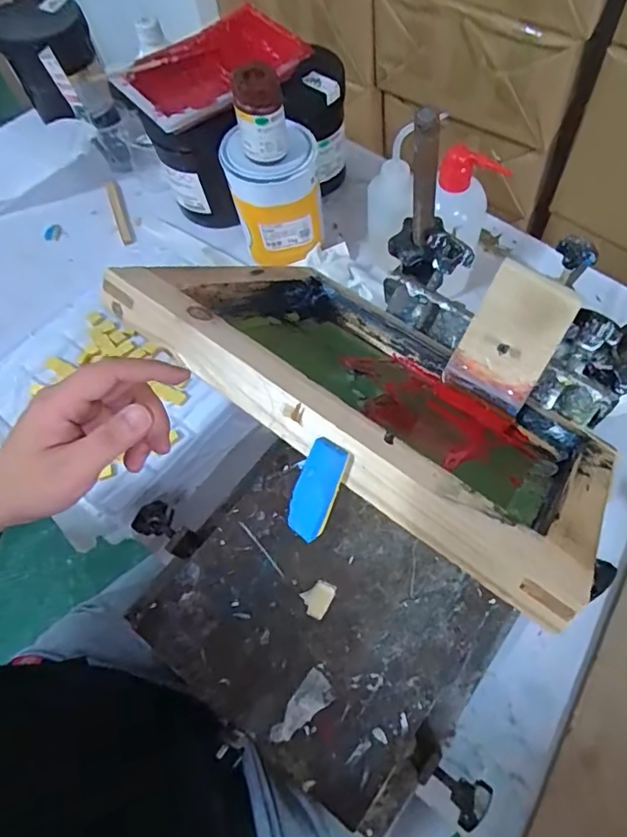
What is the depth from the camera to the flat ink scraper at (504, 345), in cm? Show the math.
Opposite edges: (545, 276), (480, 394)
True span across the view ≈ 9.6 cm
Apparent span = √((545 - 480)² + (394 - 276)²) = 135 px
Focal length ≈ 510 px
Depth = focal length · true span / apparent span = 510 · 9.6 / 135 = 36.3 cm
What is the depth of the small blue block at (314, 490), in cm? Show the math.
Opposite edges: (333, 442), (298, 536)
True span across the view ≈ 5.0 cm
Apparent span = √((333 - 298)² + (536 - 442)²) = 100 px
Depth = focal length · true span / apparent span = 510 · 5.0 / 100 = 25.5 cm
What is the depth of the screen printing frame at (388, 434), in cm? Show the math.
Opposite edges: (114, 268), (583, 606)
True span across the view ≈ 37.6 cm
Apparent span = √((583 - 114)² + (606 - 268)²) = 578 px
Depth = focal length · true span / apparent span = 510 · 37.6 / 578 = 33.2 cm
